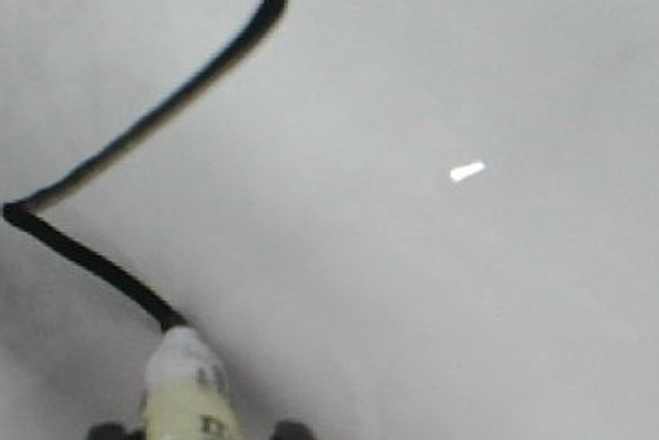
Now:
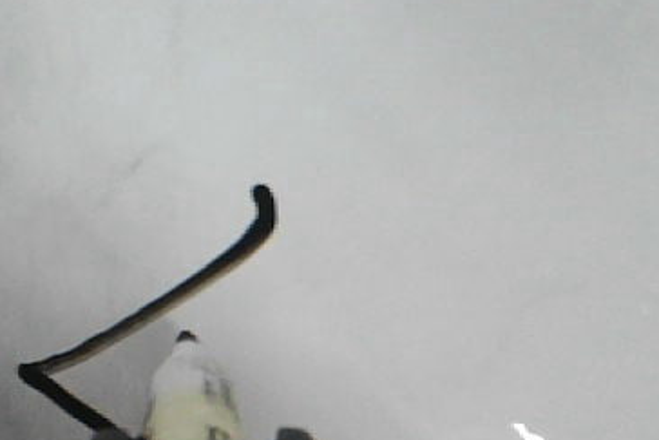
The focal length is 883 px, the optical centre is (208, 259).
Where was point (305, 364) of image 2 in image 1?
[330, 174]
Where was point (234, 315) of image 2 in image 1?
[242, 122]
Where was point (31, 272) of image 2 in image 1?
[5, 92]
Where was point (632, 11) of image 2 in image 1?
out of view
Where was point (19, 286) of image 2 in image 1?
out of view
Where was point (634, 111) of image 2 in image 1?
out of view
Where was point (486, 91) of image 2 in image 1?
out of view
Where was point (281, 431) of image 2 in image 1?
on the gripper
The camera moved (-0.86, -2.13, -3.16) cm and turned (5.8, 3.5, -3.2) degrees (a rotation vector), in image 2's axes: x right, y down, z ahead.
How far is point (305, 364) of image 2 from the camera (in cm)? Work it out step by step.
Same point in image 1: (330, 174)
Lens distortion: small
Without the rotation = (330, 174) rotated by (-5.8, -3.5, 3.2) degrees = (277, 269)
Parallax in y = 269 − 364 = -95 px
Pixels from centre = 269 − 259 = 10 px
Depth = (focal length × move down − pixels from centre × move ahead) ÷ parallax = (883 × (-2.13) − 10 × (-3.16)) ÷ (-95) = (-1880.79 − (-31.6)) ÷ (-95) = -1849.19 ÷ (-95) = 19.5 cm
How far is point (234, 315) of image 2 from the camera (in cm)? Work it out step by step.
Same point in image 1: (242, 122)
Lens distortion: small
Without the rotation = (242, 122) rotated by (-5.8, -3.5, 3.2) degrees = (193, 213)
Parallax in y = 213 − 315 = -102 px
Pixels from centre = 213 − 259 = -46 px
Depth = (focal length × move down − pixels from centre × move ahead) ÷ parallax = (883 × (-2.13) − (-46) × (-3.16)) ÷ (-102) = (-1880.79 − 145.36) ÷ (-102) = -2026.15 ÷ (-102) = 19.9 cm
